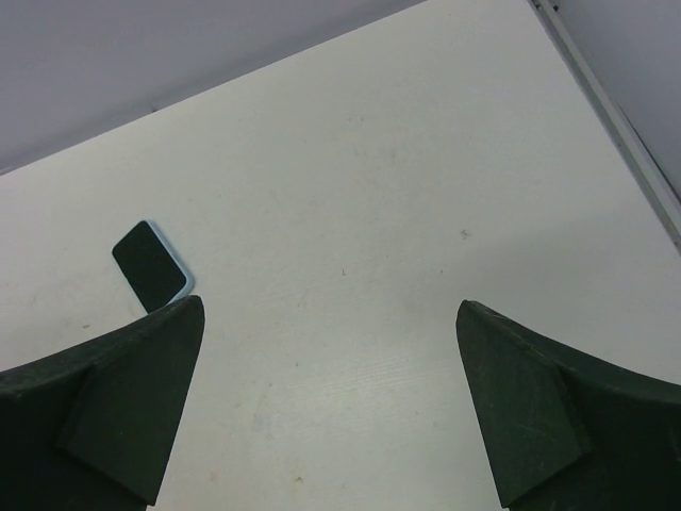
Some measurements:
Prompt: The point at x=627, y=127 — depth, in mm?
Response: 466

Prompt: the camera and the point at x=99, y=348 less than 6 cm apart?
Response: Nope

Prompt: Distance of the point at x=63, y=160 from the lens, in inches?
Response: 28.8

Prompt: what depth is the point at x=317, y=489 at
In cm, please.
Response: 41.5

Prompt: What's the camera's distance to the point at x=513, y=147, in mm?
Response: 485

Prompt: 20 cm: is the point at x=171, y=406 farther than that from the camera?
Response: Nope

